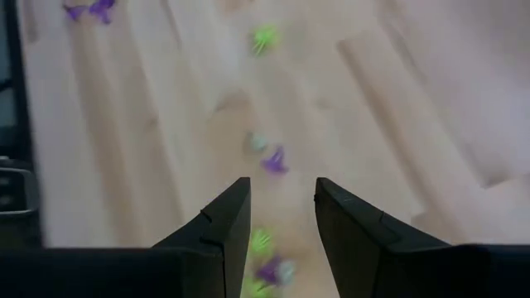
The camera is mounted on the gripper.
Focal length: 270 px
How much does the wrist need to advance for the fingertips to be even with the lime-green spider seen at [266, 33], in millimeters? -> About 177 mm.
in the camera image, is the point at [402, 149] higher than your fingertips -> Yes.
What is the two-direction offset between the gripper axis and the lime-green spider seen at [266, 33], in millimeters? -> Left 8 mm, up 68 mm.
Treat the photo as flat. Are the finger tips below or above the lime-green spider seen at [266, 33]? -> Below.
